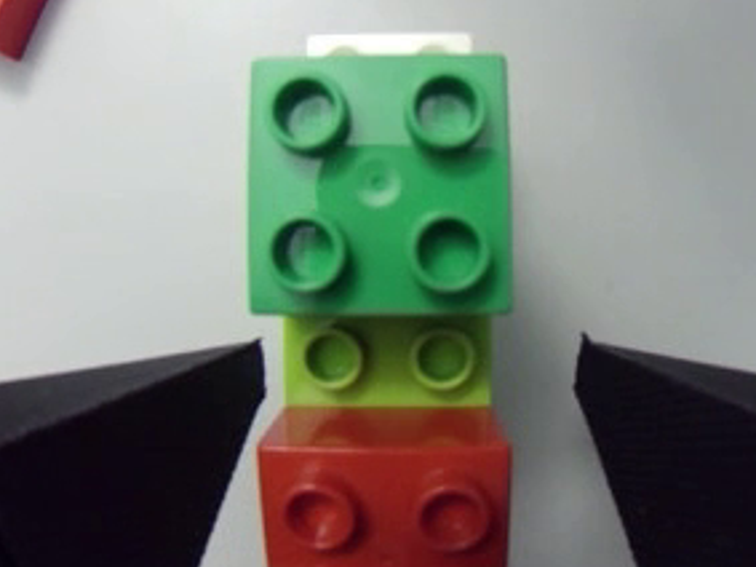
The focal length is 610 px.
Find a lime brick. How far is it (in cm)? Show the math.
Location: (364, 362)
Endpoints: (284, 361), (490, 361)
Size in pixels = 490 − 284 = 206 px
True size ≈ 3.0 cm
Depth = focal length × true size ÷ size in pixels = 610 × 3.0 ÷ 206 = 8.9 cm
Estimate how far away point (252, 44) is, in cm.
14.9
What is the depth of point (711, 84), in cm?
14.9
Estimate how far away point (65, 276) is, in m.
0.144
